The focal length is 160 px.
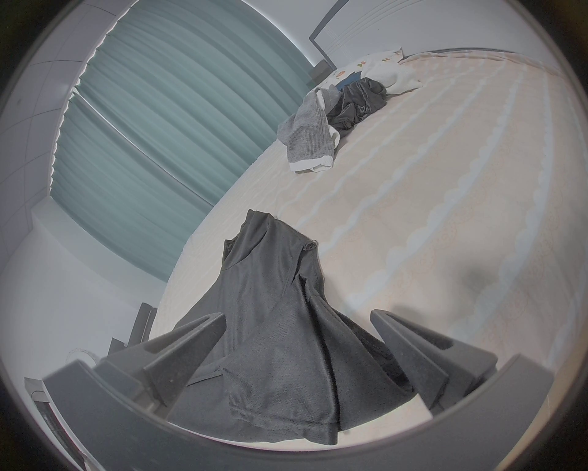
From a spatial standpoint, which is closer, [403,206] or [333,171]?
[403,206]

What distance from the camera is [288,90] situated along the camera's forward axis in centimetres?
115.8

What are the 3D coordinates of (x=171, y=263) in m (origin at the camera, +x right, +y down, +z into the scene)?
(-1.735, 0.388, 1.884)

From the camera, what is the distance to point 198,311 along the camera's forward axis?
32.9 centimetres

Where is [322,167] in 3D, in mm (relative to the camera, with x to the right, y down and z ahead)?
(59, -139, 306)

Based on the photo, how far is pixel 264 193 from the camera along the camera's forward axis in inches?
18.72

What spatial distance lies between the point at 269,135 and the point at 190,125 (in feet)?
2.482

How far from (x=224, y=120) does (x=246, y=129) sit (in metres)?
0.226

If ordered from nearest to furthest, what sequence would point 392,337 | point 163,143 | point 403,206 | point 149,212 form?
point 392,337
point 403,206
point 163,143
point 149,212

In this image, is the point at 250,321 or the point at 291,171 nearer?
the point at 250,321

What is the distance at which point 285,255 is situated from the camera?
230 mm

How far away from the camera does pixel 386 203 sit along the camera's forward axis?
16.4 centimetres

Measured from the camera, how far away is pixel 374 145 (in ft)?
0.781

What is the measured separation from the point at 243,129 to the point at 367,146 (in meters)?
1.419

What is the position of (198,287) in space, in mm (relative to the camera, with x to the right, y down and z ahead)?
(-295, 160, 436)

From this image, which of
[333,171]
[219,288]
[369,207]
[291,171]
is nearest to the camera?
[369,207]

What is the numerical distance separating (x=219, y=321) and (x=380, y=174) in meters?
0.239

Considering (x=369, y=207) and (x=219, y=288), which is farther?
(x=219, y=288)

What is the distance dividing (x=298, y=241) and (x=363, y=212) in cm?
9.5

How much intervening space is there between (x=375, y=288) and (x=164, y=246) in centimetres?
237.3

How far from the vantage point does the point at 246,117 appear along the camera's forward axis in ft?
3.959

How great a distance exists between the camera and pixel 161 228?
1.575 m

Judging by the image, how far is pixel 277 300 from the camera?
18.7cm
